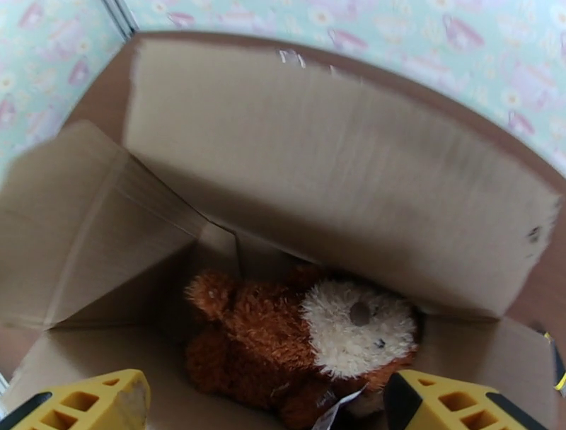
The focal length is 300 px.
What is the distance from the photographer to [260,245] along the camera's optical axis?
0.303 metres

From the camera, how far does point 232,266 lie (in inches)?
11.83

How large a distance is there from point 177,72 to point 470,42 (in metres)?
0.389

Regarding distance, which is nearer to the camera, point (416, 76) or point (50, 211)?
point (50, 211)

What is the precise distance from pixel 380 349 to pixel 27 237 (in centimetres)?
22.8

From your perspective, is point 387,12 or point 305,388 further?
point 387,12

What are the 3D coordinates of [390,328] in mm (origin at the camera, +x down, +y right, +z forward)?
(62, 80, 183)

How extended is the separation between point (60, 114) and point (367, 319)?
24.75 inches

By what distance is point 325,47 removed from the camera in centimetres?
40.5

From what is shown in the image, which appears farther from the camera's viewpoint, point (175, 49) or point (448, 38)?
point (448, 38)

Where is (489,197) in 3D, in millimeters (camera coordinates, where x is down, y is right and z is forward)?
(-17, 92, 99)

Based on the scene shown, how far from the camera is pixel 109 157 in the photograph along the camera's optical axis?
6.19 inches

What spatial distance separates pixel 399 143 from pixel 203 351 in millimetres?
183

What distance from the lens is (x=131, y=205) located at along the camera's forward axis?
19.2cm

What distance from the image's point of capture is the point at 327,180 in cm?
12.9

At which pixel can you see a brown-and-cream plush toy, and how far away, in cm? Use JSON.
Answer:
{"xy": [304, 332], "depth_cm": 20.0}

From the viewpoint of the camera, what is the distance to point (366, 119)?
110mm

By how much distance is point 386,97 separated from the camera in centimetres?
10.2
